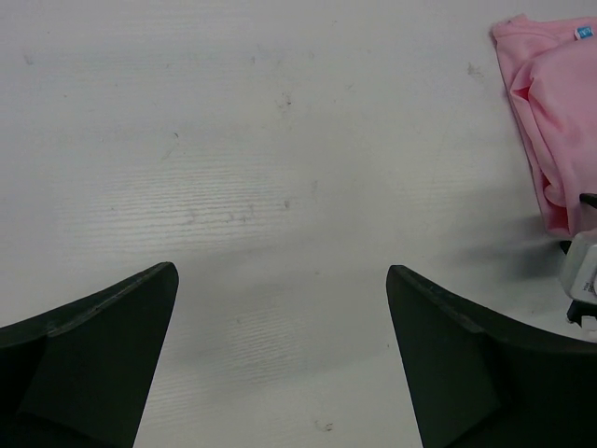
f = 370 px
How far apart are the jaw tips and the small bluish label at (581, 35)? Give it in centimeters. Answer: About 44.1 cm
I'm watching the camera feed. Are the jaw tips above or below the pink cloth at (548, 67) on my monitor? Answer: Below
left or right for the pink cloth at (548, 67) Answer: Right
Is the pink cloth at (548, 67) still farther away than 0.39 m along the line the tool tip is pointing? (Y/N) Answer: N
